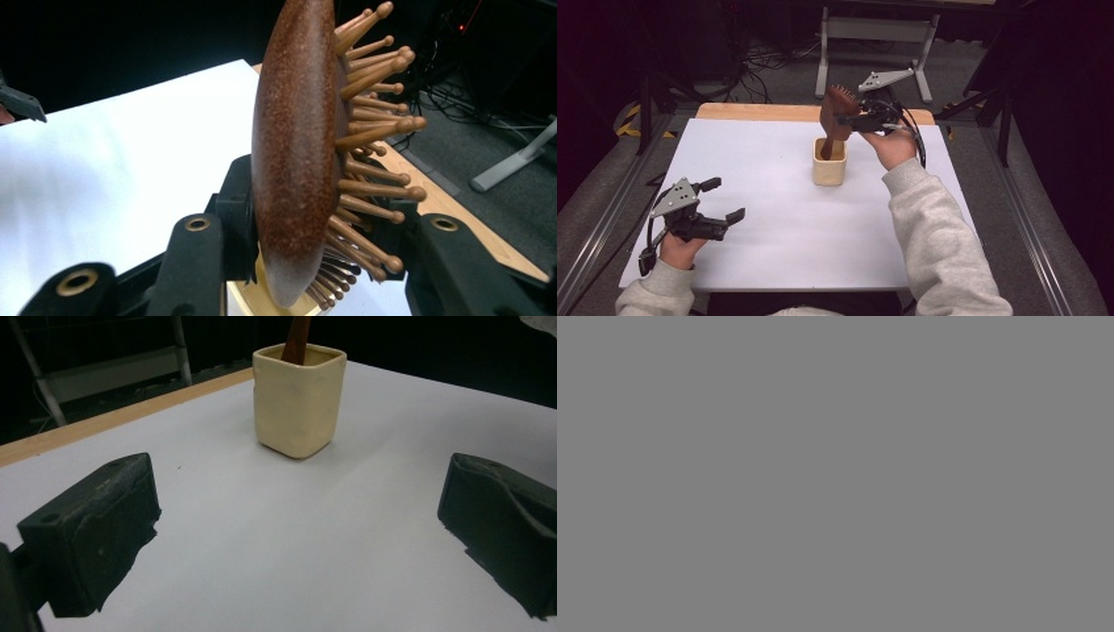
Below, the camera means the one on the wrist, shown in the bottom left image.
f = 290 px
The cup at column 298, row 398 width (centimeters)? roughly 9.7 centimeters
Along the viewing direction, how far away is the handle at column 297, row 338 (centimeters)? roughly 30.7 centimeters
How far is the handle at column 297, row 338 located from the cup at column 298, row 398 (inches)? roughly 2.9 inches
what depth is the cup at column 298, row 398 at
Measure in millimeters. roughly 287 millimeters
